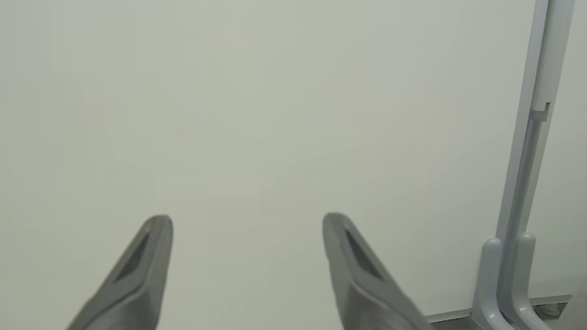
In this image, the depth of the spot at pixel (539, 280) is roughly 0.88 meters.
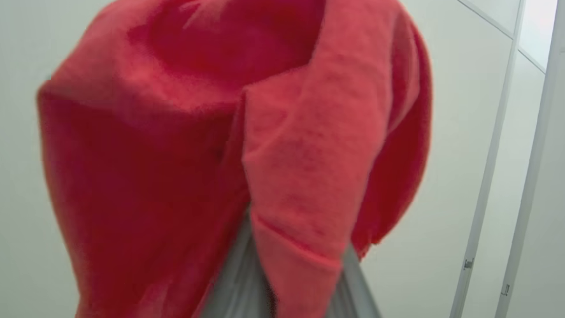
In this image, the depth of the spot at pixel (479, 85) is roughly 0.88 meters.
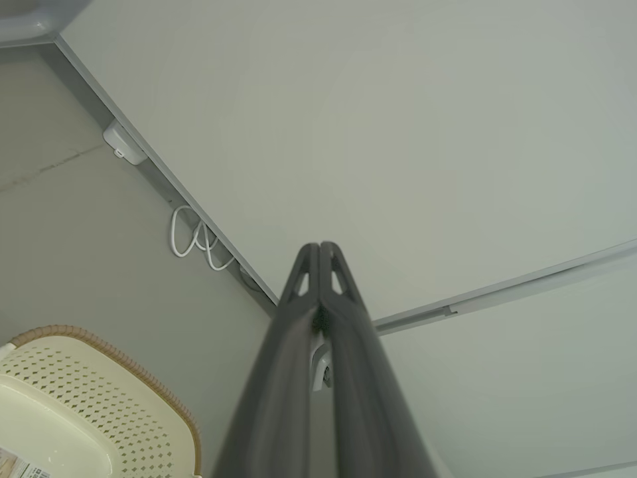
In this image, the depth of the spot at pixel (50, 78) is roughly 0.61 meters.
